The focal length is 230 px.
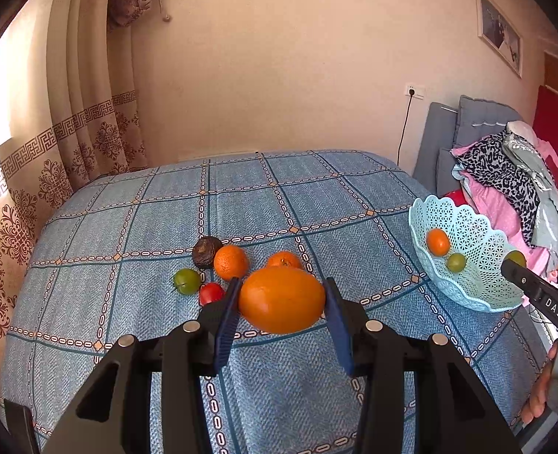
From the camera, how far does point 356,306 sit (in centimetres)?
9.2

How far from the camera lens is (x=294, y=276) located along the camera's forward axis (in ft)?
0.354

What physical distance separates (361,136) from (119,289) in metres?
1.339

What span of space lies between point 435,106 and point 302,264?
1536 millimetres

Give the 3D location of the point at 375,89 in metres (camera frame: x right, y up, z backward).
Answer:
(0.541, 0.771, -1.020)

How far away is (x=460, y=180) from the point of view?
42.14 inches

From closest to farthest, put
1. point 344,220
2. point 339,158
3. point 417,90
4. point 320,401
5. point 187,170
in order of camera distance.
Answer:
point 320,401, point 344,220, point 187,170, point 339,158, point 417,90

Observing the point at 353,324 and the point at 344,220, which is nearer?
the point at 353,324

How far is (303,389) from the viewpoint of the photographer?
16.0cm

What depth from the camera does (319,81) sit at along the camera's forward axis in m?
0.961

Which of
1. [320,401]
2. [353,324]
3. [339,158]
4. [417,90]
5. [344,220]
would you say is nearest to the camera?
[353,324]

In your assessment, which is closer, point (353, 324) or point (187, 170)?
point (353, 324)

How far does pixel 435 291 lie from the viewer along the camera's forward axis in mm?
226

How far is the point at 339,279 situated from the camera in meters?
0.254

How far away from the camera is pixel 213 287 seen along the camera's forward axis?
0.703 ft

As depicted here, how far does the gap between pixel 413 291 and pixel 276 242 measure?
0.187 metres

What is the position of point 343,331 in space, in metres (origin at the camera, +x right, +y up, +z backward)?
(0.025, -0.040, -0.078)

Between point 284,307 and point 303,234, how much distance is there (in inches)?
8.39

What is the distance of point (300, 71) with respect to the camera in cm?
91.3

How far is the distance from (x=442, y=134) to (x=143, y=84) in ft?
5.836

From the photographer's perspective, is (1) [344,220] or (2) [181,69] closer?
(1) [344,220]

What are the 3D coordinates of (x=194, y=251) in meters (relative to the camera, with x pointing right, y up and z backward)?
(-0.102, -0.030, -0.258)

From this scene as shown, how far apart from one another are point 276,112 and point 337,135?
37.5 cm
